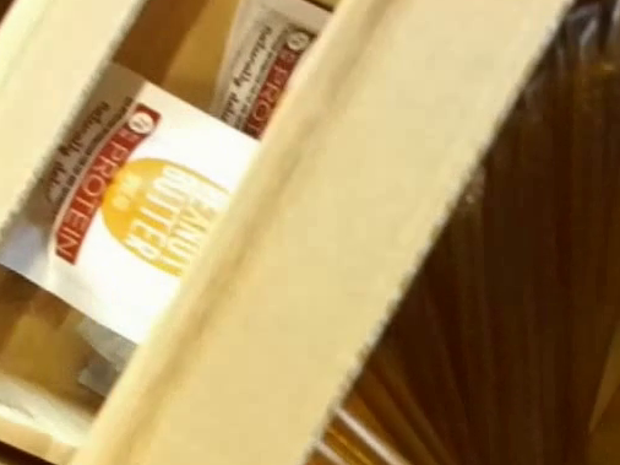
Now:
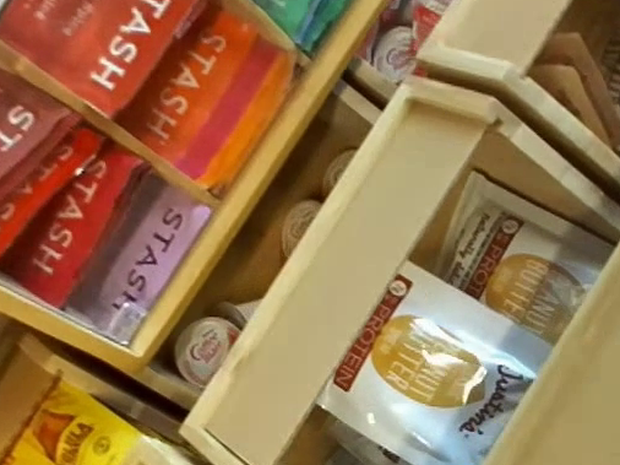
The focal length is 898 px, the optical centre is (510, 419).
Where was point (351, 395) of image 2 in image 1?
[79, 270]
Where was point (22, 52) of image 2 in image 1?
out of view
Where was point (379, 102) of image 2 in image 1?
out of view
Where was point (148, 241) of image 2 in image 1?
out of view
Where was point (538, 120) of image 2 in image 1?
out of view
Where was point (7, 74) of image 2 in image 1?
out of view
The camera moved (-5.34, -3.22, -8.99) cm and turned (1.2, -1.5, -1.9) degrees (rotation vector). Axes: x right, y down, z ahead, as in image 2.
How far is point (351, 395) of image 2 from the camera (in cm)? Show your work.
Match in image 1: (79, 270)
Lens distortion: small
Corrected for the turn = (79, 270) rotated by (-1.2, 1.5, 1.9) degrees = (114, 277)
Disparity in x = 114 - 351 = -237 px
Pixels from centre = 114 - 510 = -396 px
Depth = (focal length × move right - pixels from centre × move ahead) / disparity = (898 × (-5.34) - (-396) × (-8.99)) / (-237) = (-4795.32 - 3560.04) / (-237) = -8355.36 / (-237) = 35.3 cm
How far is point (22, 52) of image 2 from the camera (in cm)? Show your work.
Match in image 1: out of view, so can't triangulate
Estimated depth ≈ 30.0 cm
